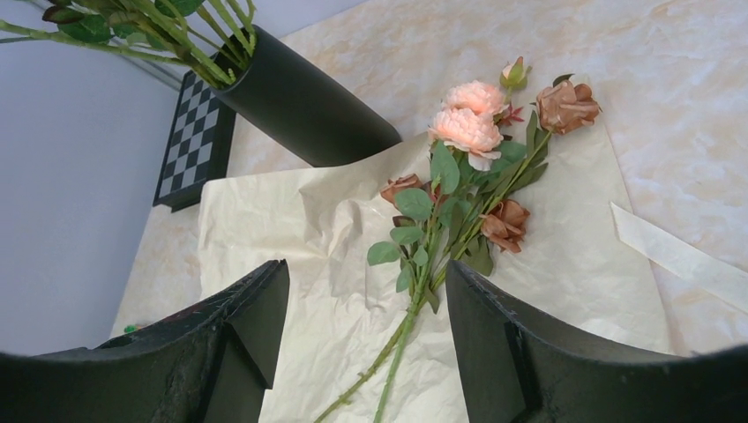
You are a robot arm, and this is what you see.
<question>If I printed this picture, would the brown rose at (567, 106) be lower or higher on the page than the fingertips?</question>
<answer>higher</answer>
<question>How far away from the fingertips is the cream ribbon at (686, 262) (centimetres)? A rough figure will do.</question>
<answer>approx. 27 cm</answer>
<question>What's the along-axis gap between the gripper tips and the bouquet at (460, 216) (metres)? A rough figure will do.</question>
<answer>approx. 0.16 m</answer>
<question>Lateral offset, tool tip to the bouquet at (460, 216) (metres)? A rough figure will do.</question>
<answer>0.09 m to the right</answer>
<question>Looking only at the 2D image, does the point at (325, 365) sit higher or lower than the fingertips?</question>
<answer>lower</answer>
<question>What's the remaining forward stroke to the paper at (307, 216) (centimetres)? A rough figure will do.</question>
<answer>approx. 21 cm</answer>
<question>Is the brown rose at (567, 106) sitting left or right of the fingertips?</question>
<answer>right</answer>
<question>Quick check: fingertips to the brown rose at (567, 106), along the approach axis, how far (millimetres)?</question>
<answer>approx. 186 mm</answer>
